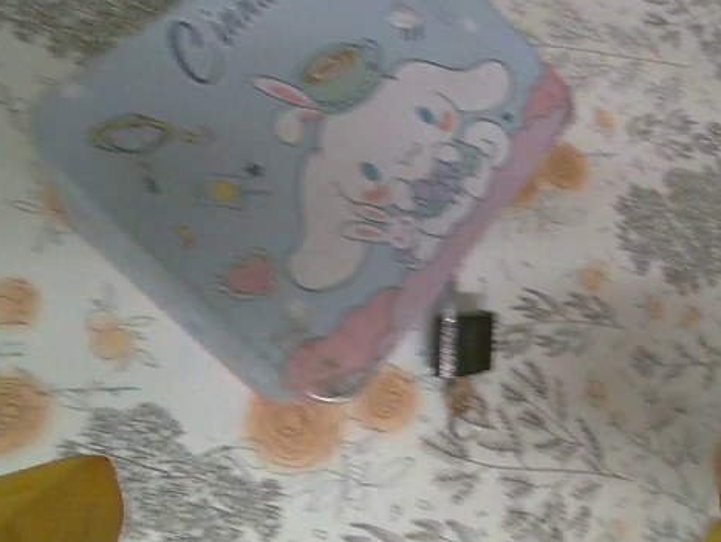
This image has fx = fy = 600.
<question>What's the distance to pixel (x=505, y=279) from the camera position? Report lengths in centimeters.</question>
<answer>30.8 cm</answer>
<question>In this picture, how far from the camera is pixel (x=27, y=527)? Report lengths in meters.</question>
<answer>0.077 m</answer>
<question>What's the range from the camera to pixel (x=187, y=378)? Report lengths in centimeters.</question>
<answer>24.6 cm</answer>
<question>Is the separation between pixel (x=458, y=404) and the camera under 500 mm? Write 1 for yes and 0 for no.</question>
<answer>1</answer>
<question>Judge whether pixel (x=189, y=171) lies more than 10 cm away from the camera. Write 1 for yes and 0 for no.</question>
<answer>1</answer>
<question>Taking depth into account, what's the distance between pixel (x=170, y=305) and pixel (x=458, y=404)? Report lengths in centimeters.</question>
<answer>13.9 cm</answer>
